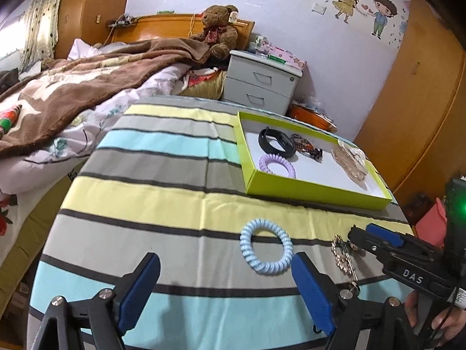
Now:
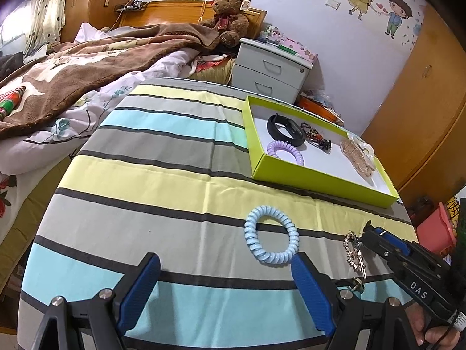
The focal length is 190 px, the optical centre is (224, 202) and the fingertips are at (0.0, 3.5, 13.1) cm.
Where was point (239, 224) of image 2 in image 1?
[235, 238]
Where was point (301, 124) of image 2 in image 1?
[292, 135]
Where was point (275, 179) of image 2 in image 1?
[268, 192]
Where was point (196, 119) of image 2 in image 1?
[189, 138]
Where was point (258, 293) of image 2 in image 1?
[256, 301]
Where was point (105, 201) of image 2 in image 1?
[108, 221]
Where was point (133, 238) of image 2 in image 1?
[136, 254]
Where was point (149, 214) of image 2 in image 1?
[149, 231]
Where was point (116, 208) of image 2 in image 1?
[118, 227]
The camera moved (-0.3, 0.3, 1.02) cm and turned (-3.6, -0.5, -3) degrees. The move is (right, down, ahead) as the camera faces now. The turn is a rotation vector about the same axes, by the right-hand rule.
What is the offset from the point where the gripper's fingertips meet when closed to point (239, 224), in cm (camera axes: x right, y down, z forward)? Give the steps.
Match in image 1: (235, 238)
Lens distortion: small
Without the rotation = (235, 238) rotated by (3.6, 0.5, 3) degrees = (235, 226)
Disparity in x = 235 - 239 = -4 px, too small to triangulate
Estimated depth ~ 15.9 cm
Right of the camera = (x - centre x) * depth / focal length = (239 - 224) * 15.9 / 190 = 1.3 cm
Down from the camera = (y - centre y) * depth / focal length = (224 - 202) * 15.9 / 190 = 1.8 cm
From the fingertips = (right, down, depth) - fingertips = (1.3, 1.8, 15.9) - (0.0, 3.5, 13.1) = (1.3, -1.7, 2.8) cm
Is that point where the fingertips would close? no
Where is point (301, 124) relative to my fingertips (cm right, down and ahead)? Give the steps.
Match in image 1: (292, 135)
Lens distortion: too large to triangulate
Estimated depth ~ 27.7 cm
Right of the camera ~ 12.7 cm
Down from the camera ~ -13.0 cm
From the fingertips = (right, down, depth) - fingertips = (12.7, -13.0, 27.7) - (0.0, 3.5, 13.1) = (12.7, -16.5, 14.6) cm
Is that point where the fingertips would close? no
